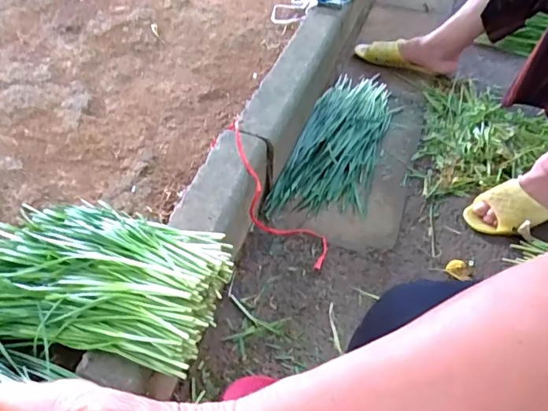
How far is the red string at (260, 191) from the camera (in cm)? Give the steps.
Endpoints: (229, 127), (325, 256)
Actual span ≈ 28.8 cm
Span in the image = √((325 − 229)² + (256 − 127)²) = 161 px
Focal length ≈ 500 px
Depth = focal length × actual span / span in the image = 500 × 28.8 / 161 = 89.4 cm
